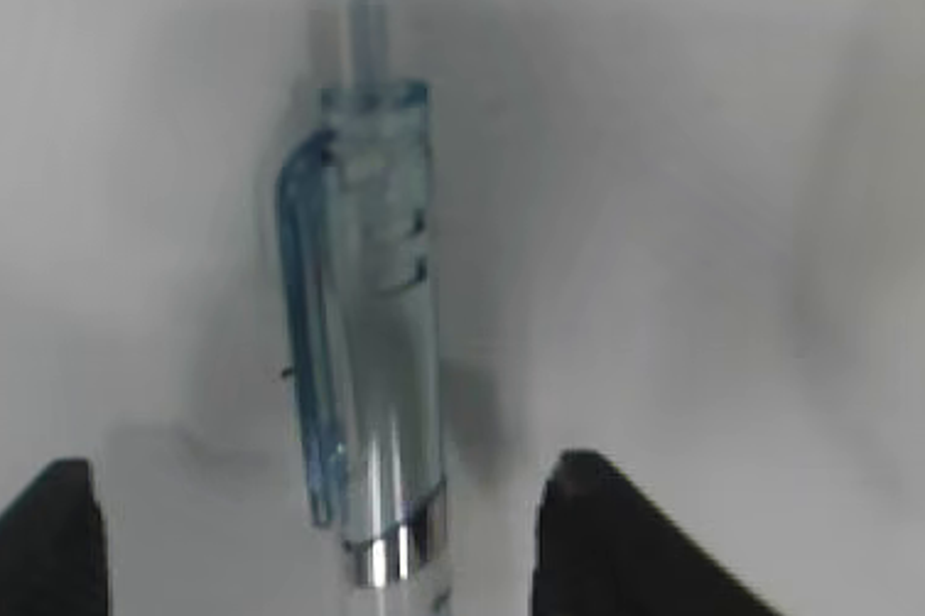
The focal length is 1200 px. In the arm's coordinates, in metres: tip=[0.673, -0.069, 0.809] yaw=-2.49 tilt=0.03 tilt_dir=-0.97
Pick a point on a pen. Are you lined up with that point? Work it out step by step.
Pen: pixel (356, 180)
Where the gripper would land: (313, 465)
Gap right in the picture ≈ 0.004 m
Gap up in the picture ≈ 0.031 m
Picture right, in the arm's axes = (cos(yaw), sin(yaw)) = (cos(-2.49), sin(-2.49)) = (-0.795, -0.606)
Picture up, in the arm's axes = (-sin(yaw), cos(yaw)) = (0.606, -0.795)
Move = gap right · picture right + gap up · picture up = 0.004 · (-0.795, -0.606) + 0.031 · (0.606, -0.795) = (0.016, -0.027) m
Goal = tip + move = (0.673, -0.069) + (0.016, -0.027) = (0.689, -0.096) m
Length of the move = √(0.016² + (-0.027)²) = 0.031 m
Lined up (within 0.02 m)? 0.031 ≥ 0.02, so no
